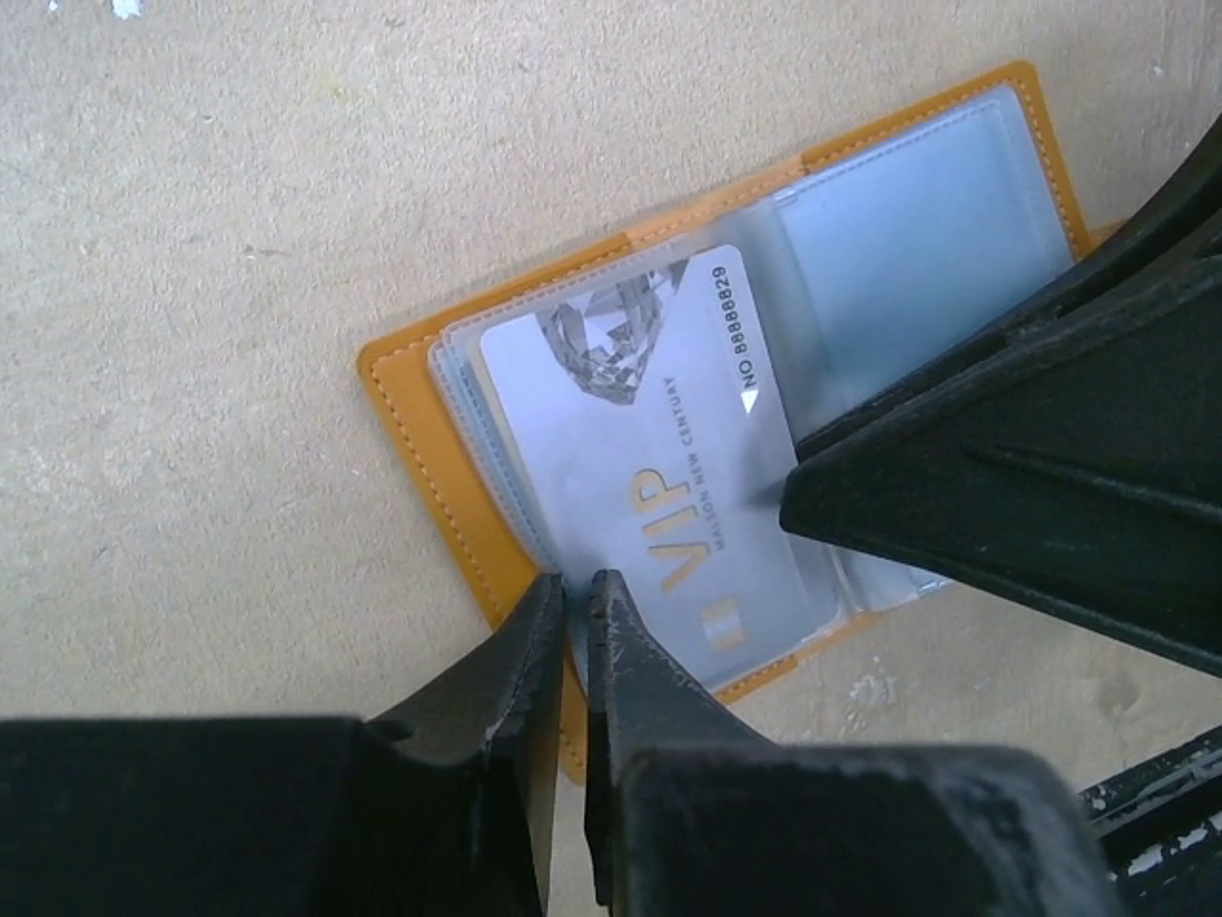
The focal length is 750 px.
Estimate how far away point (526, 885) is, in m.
0.073
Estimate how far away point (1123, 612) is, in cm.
11.6
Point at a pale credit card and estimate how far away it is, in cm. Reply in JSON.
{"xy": [634, 392], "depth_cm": 14.5}
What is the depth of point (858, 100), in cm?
16.1
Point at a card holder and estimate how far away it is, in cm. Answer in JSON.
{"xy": [905, 230], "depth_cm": 15.7}
